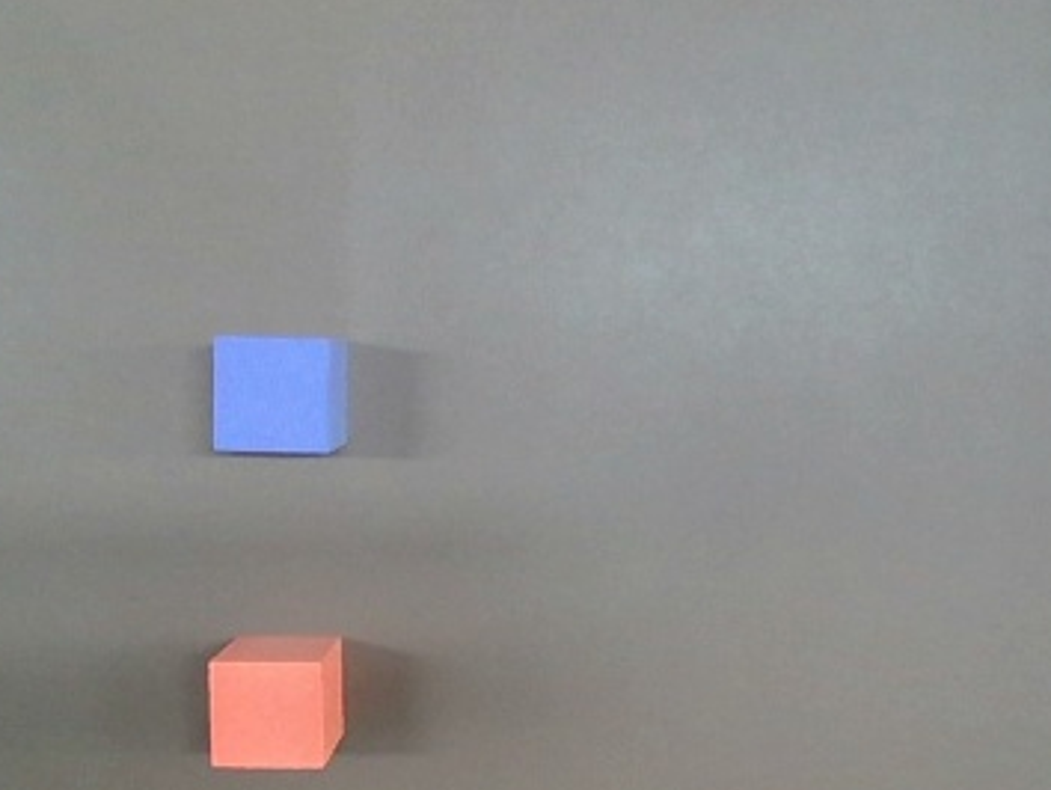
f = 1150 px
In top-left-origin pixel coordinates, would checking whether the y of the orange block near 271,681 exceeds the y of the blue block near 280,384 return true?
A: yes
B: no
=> A
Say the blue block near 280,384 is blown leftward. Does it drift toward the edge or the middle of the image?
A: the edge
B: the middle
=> A
